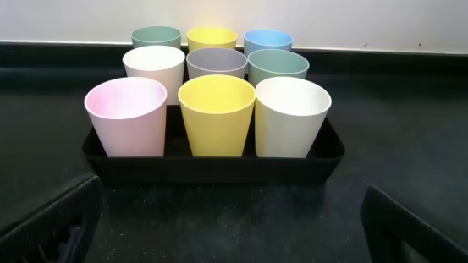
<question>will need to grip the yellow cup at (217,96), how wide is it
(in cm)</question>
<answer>6.5 cm</answer>
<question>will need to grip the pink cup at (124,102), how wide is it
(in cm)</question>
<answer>6.7 cm</answer>
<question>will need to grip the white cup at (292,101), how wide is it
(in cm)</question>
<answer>6.6 cm</answer>
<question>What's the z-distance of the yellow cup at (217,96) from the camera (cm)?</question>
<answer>30.4 cm</answer>
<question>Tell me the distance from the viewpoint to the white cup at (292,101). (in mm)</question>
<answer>308 mm</answer>
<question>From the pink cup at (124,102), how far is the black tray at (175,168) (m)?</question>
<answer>0.091 m</answer>
